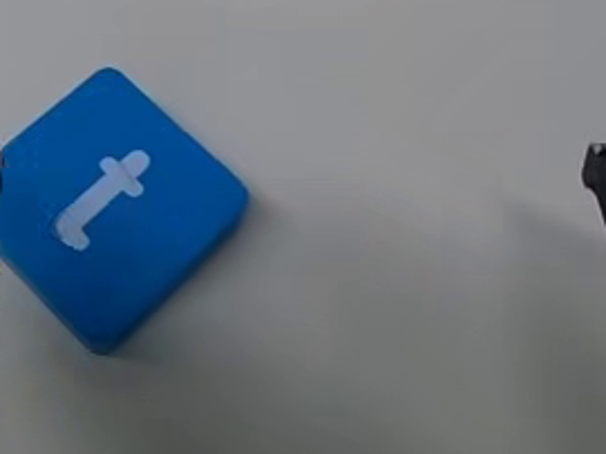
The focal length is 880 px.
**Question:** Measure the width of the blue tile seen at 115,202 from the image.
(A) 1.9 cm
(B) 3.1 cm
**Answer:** B

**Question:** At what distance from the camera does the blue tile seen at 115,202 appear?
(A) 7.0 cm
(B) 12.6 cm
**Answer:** B

